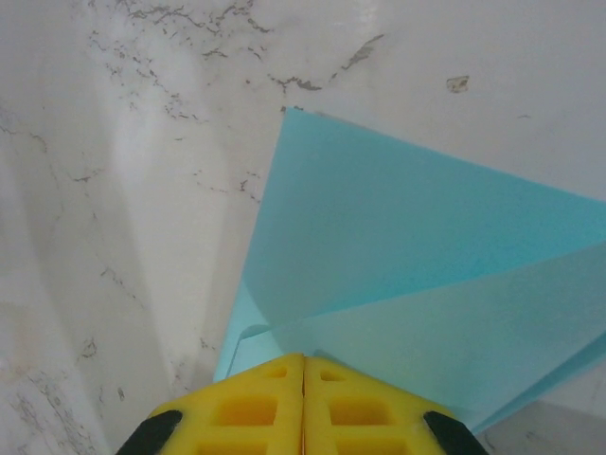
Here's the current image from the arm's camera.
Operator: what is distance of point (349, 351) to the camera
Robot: About 3.6 in from the camera.
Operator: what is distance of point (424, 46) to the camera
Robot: About 3.0 in from the camera.
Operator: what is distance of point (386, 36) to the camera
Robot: About 3.1 in from the camera.
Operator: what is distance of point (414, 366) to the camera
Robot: About 3.3 in from the camera.
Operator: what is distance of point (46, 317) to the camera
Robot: About 6.9 in from the camera.
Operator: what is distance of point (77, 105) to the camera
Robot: About 5.9 in from the camera.
